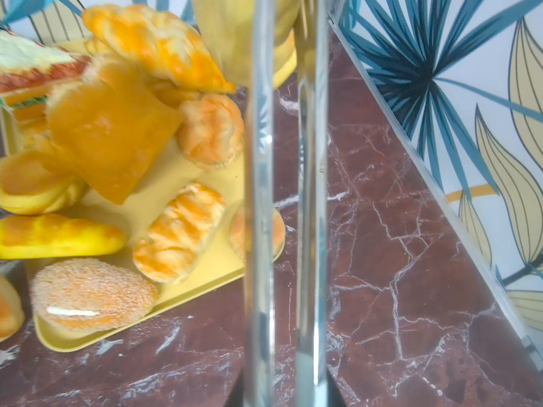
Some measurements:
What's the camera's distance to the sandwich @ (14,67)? 27.6 centimeters
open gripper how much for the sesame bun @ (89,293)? 6.7 centimeters
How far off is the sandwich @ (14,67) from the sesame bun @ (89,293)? 24.7 centimeters
